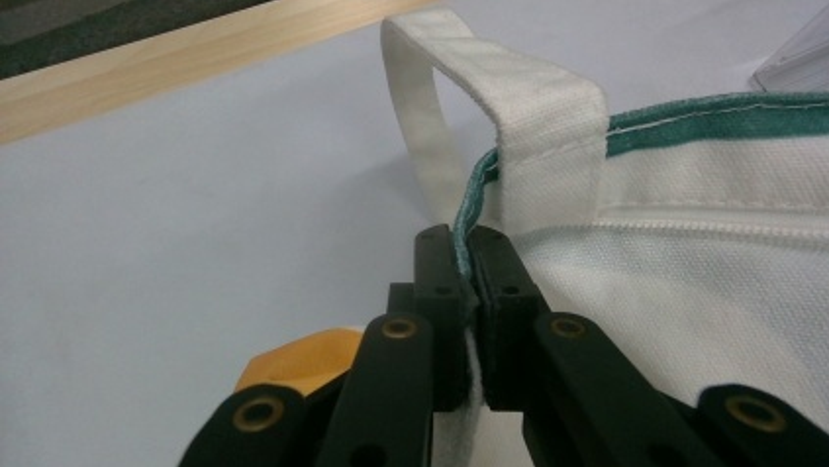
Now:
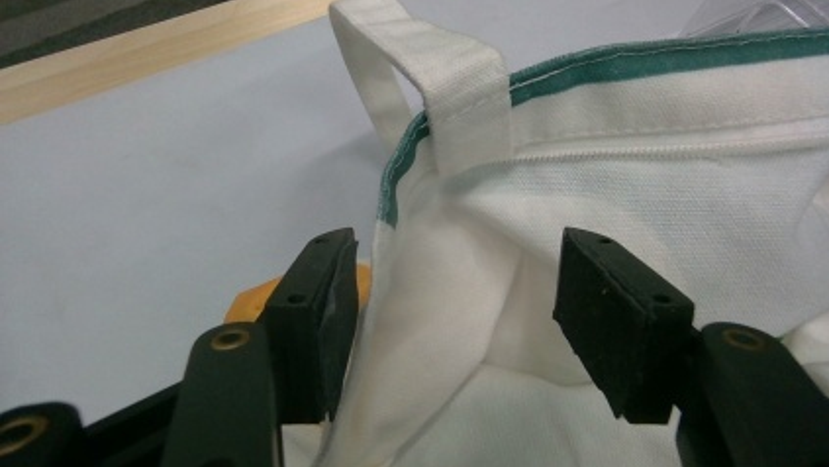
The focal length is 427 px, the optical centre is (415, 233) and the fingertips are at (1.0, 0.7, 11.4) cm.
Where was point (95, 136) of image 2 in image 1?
[109, 155]
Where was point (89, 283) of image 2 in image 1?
[95, 324]
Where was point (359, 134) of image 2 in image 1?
[391, 158]
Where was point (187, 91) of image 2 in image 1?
[210, 107]
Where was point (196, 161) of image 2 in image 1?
[214, 186]
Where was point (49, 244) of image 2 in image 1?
[56, 277]
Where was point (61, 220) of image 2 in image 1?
[69, 251]
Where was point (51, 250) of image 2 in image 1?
[58, 284]
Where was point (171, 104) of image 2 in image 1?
[192, 122]
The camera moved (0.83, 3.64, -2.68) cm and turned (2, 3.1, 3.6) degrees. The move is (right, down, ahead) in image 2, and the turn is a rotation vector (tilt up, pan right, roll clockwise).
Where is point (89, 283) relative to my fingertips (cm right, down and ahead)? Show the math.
Same point in image 1: (95, 324)
Lens distortion: small
Corrected for the turn = (95, 324) rotated by (-2, -3.1, -3.6) degrees = (61, 366)
Disparity in y = 366 - 283 = 83 px
Pixels from centre = 366 - 233 = 133 px
Depth = (focal length * move down - pixels from centre * move ahead) / disparity = (427 * 3.64 - 133 * (-2.68)) / 83 = (1554.28 - (-356.44)) / 83 = 1910.72 / 83 = 23.0 cm
Right of the camera ≈ -17.8 cm
Down from the camera ≈ 2.7 cm
From the fingertips = (right, down, depth) - fingertips = (-17.8, 2.7, 23.0) - (1.0, 0.7, 11.4) = (-18.8, 2.0, 11.6) cm
Would the fingertips close on that exact spot? no
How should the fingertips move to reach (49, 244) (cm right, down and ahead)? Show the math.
Same point in image 1: (56, 277)
Lens distortion: small
Corrected for the turn = (56, 277) rotated by (-2, -3.1, -3.6) degrees = (17, 319)
Disparity in y = 319 - 244 = 75 px
Pixels from centre = 319 - 233 = 86 px
Depth = (focal length * move down - pixels from centre * move ahead) / disparity = (427 * 3.64 - 86 * (-2.68)) / 75 = (1554.28 - (-230.48)) / 75 = 1784.76 / 75 = 23.8 cm
Right of the camera ≈ -20.7 cm
Down from the camera ≈ 0.6 cm
From the fingertips = (right, down, depth) - fingertips = (-20.7, 0.6, 23.8) - (1.0, 0.7, 11.4) = (-21.7, -0.1, 12.4) cm
Would the fingertips close on that exact spot? no
